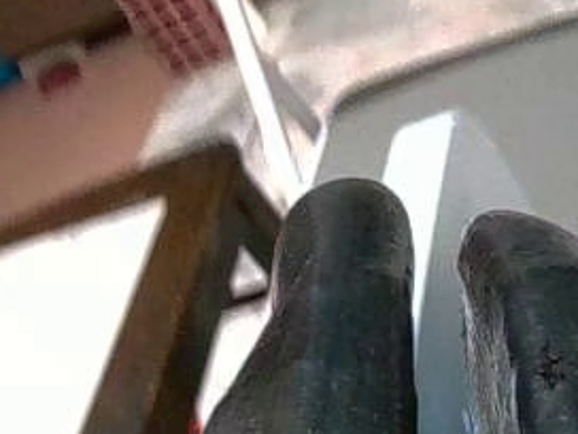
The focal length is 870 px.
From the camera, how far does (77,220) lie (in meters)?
0.905

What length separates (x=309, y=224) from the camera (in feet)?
0.299

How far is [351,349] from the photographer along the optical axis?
0.066 meters

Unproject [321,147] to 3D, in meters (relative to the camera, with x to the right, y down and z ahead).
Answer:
(0.032, -0.063, 0.789)

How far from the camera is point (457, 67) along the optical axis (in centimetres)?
76.6

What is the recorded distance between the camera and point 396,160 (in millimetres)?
348

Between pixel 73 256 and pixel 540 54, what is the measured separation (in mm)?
482

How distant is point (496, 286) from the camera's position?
7.9 centimetres

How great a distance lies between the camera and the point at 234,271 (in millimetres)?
789

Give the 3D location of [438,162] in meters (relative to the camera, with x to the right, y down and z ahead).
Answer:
(0.058, -0.021, 0.325)

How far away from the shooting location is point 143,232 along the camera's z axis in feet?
2.702

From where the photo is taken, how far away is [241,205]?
2.723 feet

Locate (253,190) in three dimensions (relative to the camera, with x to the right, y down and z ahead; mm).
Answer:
(-33, -27, 858)
